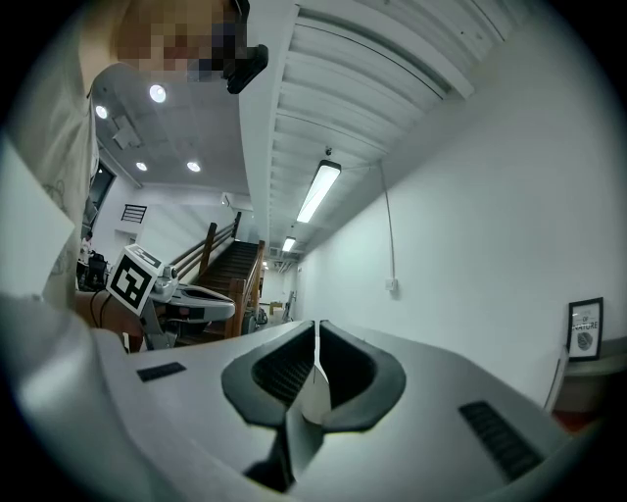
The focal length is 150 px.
Operator: The surface at 378,234 and the surface at 326,313: which is further from the camera?
Robot: surface at 326,313
Operator: Is the surface at 344,236 set back farther from the camera than the surface at 422,140? Reply YES or NO.
Robot: YES
Operator: Compute the depth of the surface at 196,260 in camera coordinates. Report lengths in feet. Number only.
Robot: 9.6
Operator: How far from the camera would you say the surface at 446,197 is in feet? Number only.
Robot: 2.3
Operator: How far would I have to move to get from the surface at 344,195 to the surface at 196,260 in a straight line in feet? Number only.
Robot: 11.5
Operator: Estimate the distance from the camera to the surface at 344,195. Report lengths in feet. Number only.
Robot: 6.8
